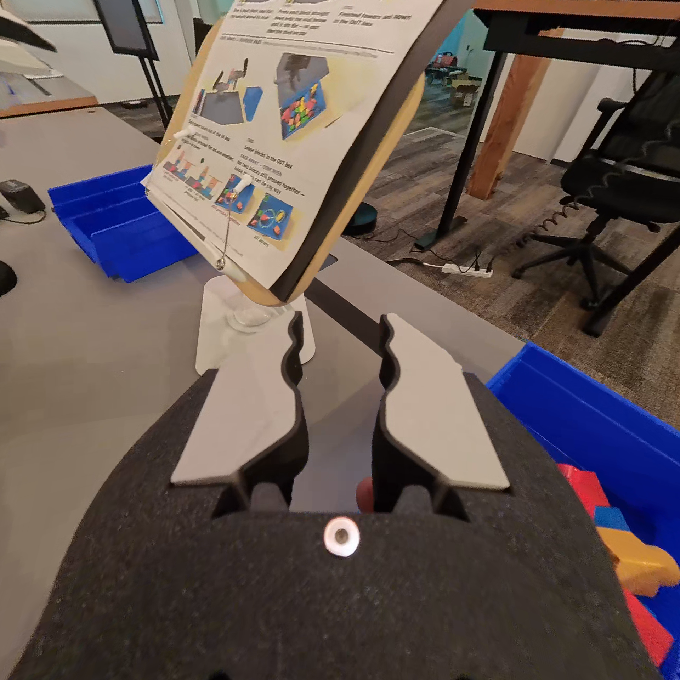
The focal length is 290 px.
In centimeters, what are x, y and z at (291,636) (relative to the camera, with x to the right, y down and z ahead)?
(-0.7, 4.1, 3.9)

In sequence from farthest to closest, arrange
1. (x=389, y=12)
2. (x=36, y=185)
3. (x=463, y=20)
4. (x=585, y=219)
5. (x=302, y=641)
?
(x=463, y=20), (x=585, y=219), (x=36, y=185), (x=389, y=12), (x=302, y=641)

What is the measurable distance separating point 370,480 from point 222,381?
270mm

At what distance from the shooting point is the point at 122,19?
4.188 ft

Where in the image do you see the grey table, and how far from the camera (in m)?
(92, 349), 0.413 m

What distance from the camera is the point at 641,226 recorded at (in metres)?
2.197

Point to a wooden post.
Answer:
(504, 121)

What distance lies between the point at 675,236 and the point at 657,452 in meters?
1.587

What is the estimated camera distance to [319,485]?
0.307m

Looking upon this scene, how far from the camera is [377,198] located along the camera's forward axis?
2.365 meters

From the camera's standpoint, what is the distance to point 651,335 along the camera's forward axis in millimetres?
1459

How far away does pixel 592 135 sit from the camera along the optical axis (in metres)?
1.397

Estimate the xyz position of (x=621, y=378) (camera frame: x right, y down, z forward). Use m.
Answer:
(1.266, 0.173, 1.284)

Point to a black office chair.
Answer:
(622, 176)

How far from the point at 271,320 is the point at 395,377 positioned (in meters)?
0.383

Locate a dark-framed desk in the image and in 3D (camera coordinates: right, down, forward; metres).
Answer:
(573, 43), at (0.775, -0.985, 0.949)

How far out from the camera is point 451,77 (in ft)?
15.235

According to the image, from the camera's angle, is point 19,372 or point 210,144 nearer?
point 210,144

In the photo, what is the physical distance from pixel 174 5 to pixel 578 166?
17.030 ft

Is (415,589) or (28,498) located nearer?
(415,589)

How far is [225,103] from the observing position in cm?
31.5
